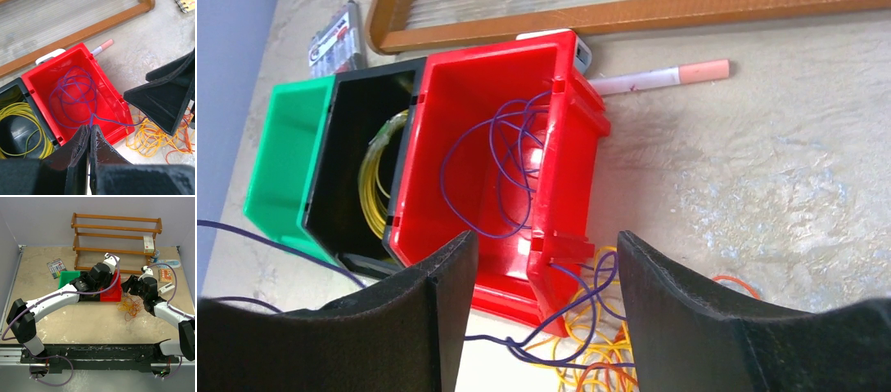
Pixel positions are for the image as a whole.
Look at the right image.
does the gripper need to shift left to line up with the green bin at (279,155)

yes

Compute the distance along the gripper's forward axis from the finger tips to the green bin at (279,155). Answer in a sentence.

Along the gripper's pointing direction, the green bin at (279,155) lies ahead of the fingertips by 19.4 centimeters.

